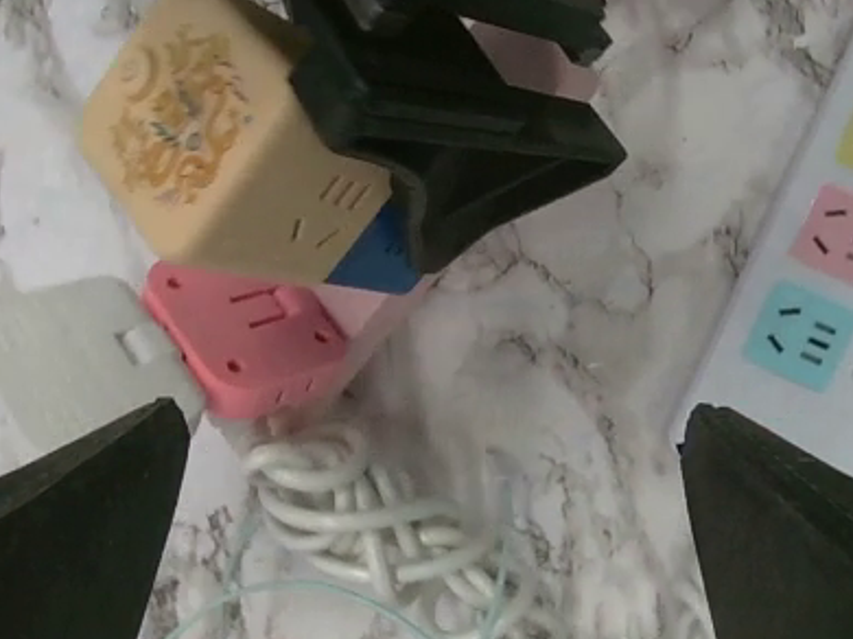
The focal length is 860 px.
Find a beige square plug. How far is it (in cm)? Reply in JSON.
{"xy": [197, 136], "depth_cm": 20.3}
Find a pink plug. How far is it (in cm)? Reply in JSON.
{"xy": [261, 344], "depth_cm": 30.2}
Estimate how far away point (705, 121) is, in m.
0.373
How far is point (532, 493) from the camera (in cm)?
37.0
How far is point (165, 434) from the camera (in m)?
0.142
